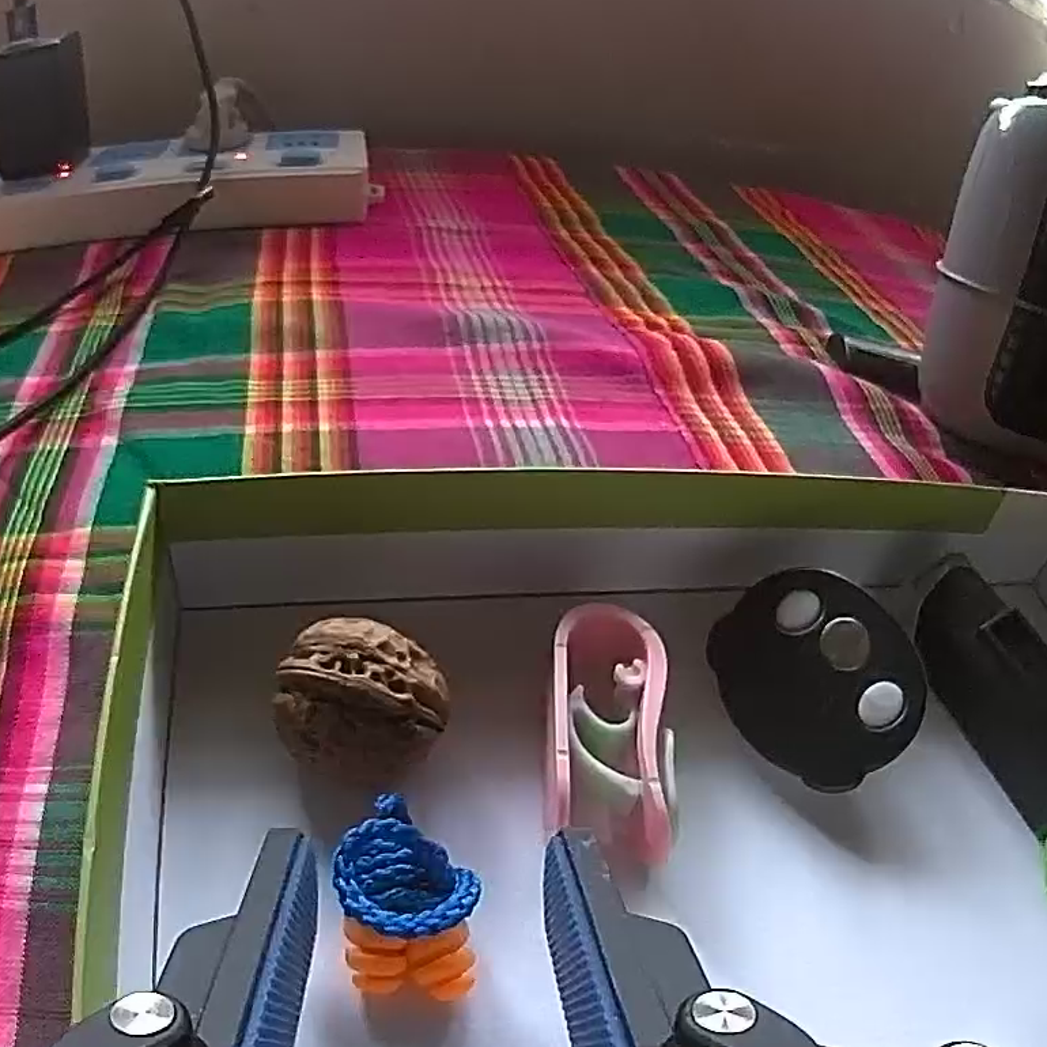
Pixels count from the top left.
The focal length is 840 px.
**To tow the walnut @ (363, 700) farther from the pink clip, which way should the robot drag it, left or right? Return JSON.**
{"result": "left"}

**If the image were flipped top to bottom before planning, on which side, right or left, would the walnut appear? Return JSON.**
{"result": "left"}

